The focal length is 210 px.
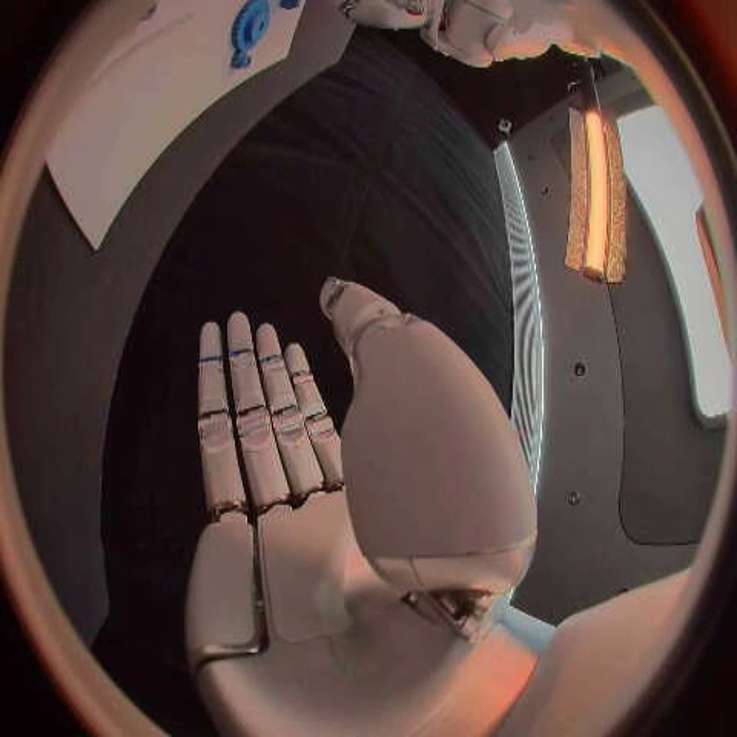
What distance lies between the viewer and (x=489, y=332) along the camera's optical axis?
1019 millimetres

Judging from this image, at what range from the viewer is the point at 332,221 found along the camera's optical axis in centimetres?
65.5

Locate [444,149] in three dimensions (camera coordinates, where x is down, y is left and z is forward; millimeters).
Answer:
(-1145, -528, 1004)

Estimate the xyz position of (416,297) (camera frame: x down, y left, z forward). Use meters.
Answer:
(-0.230, -0.213, 0.795)

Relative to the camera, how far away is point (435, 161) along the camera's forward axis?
0.940 m

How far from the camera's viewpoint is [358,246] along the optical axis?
69.4cm

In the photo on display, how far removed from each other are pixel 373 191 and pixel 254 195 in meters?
0.468

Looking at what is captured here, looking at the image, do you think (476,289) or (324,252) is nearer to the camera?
(324,252)

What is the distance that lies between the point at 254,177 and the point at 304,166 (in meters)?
0.196

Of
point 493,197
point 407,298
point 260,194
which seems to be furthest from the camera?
point 493,197

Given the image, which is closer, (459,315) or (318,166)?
(318,166)

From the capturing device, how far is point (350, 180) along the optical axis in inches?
27.37

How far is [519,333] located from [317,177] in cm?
139.2

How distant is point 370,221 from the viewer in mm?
723

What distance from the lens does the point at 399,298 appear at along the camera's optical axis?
0.757 metres

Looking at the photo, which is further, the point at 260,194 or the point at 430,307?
the point at 430,307

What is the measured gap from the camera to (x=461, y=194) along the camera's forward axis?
3.345 feet

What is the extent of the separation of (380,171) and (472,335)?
0.755 metres

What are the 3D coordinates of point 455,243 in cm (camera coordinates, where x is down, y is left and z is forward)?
(-51.9, -47.3, 93.8)

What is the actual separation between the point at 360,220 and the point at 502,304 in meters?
0.988

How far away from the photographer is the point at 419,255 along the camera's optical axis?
82.0cm

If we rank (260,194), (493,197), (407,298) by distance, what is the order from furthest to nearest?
(493,197) → (407,298) → (260,194)

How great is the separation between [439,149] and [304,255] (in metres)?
1.122
